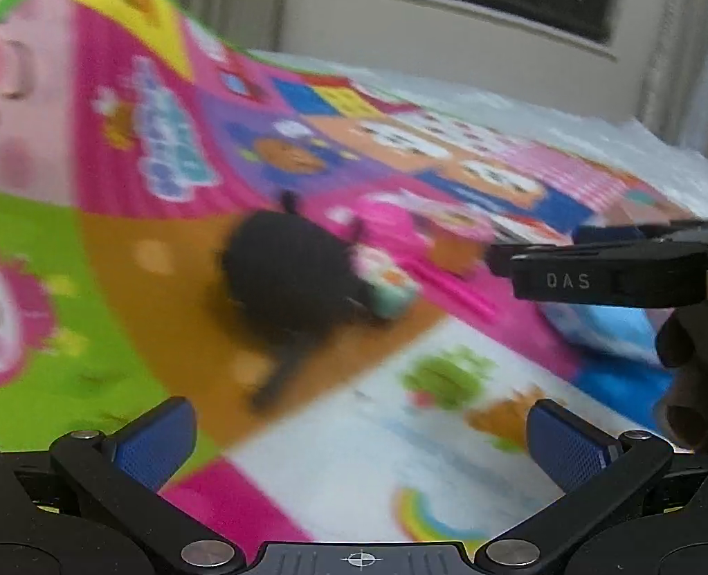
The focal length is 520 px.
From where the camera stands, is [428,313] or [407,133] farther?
[407,133]

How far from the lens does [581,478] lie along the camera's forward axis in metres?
0.10

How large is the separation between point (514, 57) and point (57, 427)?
234.0cm

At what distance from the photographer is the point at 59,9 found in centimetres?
30.8

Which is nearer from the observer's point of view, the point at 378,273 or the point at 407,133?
the point at 378,273

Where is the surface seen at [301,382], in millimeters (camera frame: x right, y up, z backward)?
(-29, -52, -280)

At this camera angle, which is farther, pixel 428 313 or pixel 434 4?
pixel 434 4

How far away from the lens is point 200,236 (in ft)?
1.23

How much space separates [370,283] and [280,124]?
0.37m

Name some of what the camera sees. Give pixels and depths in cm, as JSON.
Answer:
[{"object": "plush", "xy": [288, 284], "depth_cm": 28.3}, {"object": "blue pack", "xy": [607, 326], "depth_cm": 32.2}]

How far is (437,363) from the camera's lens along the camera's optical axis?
1.031 ft

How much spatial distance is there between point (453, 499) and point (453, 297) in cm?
18.5

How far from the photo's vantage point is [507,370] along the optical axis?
0.32 meters

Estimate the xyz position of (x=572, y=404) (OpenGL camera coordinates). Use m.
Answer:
(0.136, -0.074, -0.297)

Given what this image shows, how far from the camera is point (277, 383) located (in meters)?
0.26

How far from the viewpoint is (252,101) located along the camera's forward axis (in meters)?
0.62

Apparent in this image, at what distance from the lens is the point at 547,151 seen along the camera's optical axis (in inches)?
32.80

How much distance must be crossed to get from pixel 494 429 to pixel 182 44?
1.684 feet
